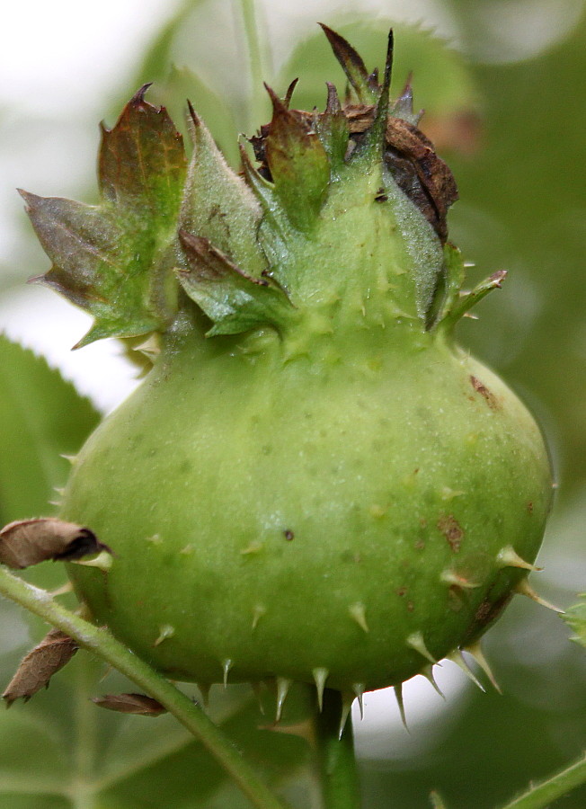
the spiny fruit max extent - 42 mm.
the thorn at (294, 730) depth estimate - 110 mm.
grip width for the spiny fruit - 29 mm.
